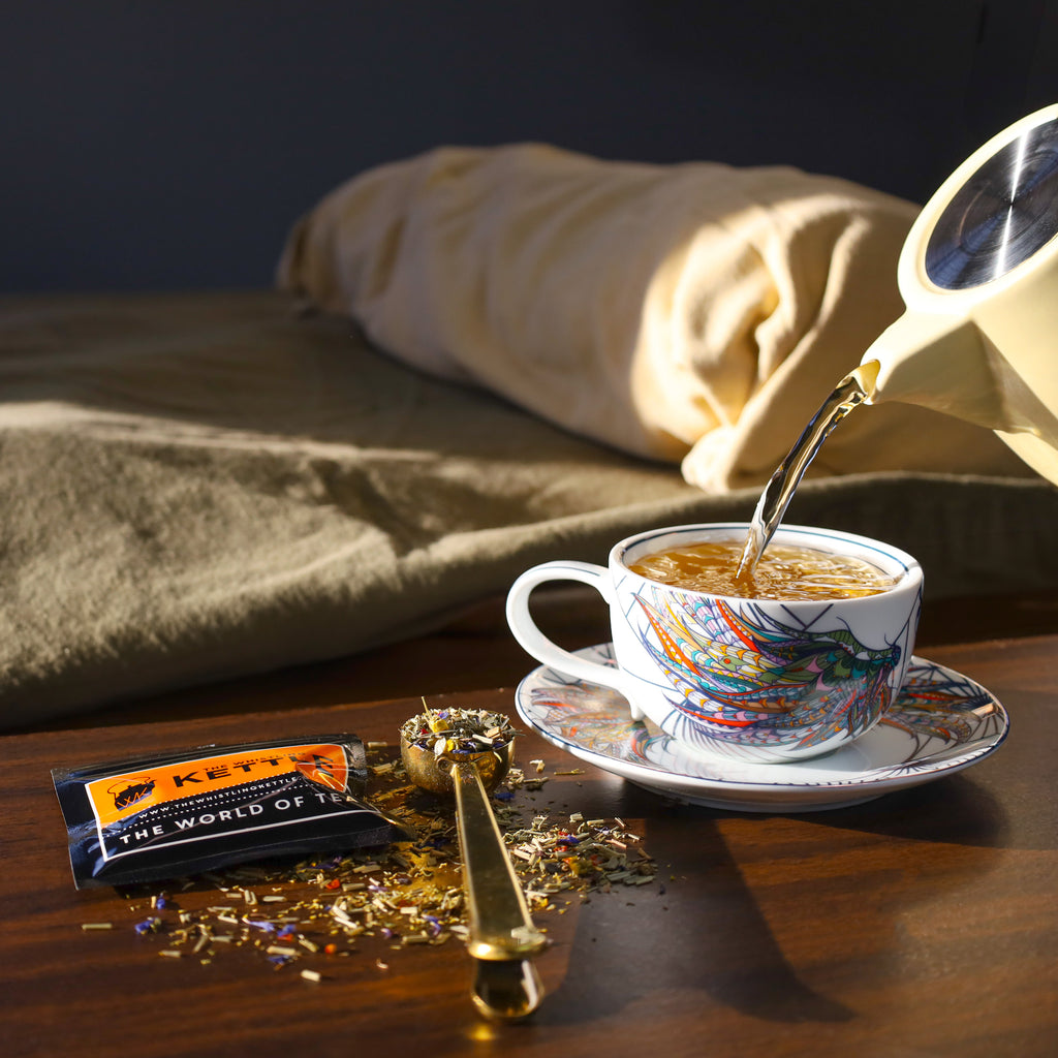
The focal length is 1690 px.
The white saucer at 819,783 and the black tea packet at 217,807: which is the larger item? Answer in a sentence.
It's the white saucer.

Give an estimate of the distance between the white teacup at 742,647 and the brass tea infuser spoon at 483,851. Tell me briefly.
About 4.2in.

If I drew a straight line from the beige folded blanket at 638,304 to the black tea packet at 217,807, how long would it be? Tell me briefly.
roughly 18.9in

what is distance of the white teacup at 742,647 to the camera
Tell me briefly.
About 19.3in from the camera.

